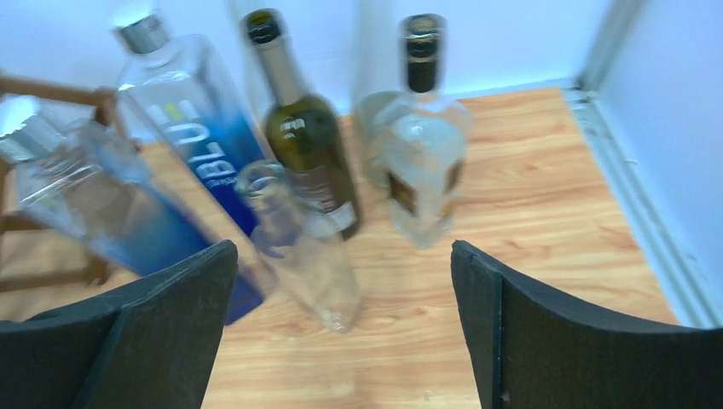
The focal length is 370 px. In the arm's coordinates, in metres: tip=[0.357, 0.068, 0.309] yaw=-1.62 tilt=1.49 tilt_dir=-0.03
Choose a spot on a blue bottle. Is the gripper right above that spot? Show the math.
Blue bottle: pixel (91, 195)
Where the gripper would land: (392, 381)
Gap right in the picture ~ -0.173 m
Gap up in the picture ~ 0.069 m
Picture right, in the arm's axes = (cos(yaw), sin(yaw)) = (cos(-1.62), sin(-1.62)) = (-0.049, -0.999)
Picture up, in the arm's axes = (-sin(yaw), cos(yaw)) = (0.999, -0.049)
Move = gap right * picture right + gap up * picture up = -0.173 * (-0.049, -0.999) + 0.069 * (0.999, -0.049) = (0.077, 0.169) m
Target = tip + move = (0.357, 0.068) + (0.077, 0.169) = (0.434, 0.237) m
Length of the move = sqrt(0.077**2 + 0.169**2) = 0.186 m
Lined up (within 0.02 m)? 0.186 >= 0.02, so no
